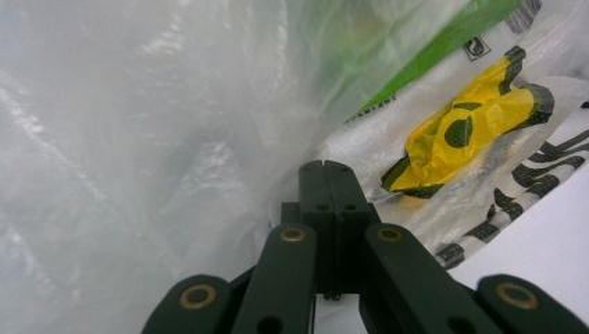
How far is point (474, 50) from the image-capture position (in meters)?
0.150

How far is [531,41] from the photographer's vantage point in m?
0.157

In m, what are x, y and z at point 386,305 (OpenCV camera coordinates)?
(0.020, 0.029, 0.063)

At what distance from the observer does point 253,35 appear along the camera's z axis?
0.118 meters

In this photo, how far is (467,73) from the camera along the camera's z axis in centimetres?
14.8

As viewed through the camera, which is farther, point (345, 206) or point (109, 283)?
point (109, 283)

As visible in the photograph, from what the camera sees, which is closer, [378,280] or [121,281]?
[378,280]

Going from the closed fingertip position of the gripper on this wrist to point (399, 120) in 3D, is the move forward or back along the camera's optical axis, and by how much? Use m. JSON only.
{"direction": "forward", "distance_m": 0.022}

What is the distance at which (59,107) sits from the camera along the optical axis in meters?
0.106

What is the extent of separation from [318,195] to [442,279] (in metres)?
0.038

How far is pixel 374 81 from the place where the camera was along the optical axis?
132mm

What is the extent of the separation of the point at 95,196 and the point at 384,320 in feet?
0.329

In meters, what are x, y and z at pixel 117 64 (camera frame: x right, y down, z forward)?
(-0.067, -0.039, 0.115)

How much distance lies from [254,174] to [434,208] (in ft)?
0.262

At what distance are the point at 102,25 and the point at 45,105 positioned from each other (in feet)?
0.120

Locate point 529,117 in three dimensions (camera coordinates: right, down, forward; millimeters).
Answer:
(115, -24, 145)

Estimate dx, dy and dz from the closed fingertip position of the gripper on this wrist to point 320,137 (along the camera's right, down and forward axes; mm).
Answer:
(0, -18, 9)

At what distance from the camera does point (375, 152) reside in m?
0.127

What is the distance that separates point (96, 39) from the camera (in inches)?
4.47

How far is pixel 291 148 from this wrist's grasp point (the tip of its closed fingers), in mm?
18

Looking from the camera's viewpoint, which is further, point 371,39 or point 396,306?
point 371,39

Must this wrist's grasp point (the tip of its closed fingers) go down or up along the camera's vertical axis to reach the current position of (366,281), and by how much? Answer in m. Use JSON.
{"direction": "down", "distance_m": 0.021}

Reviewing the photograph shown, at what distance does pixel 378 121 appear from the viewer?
131mm

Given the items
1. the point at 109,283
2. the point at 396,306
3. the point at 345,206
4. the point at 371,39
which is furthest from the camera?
the point at 371,39

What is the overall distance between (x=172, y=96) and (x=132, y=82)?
15 mm

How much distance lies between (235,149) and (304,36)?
6.0 cm

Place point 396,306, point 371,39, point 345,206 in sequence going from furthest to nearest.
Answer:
point 371,39, point 345,206, point 396,306
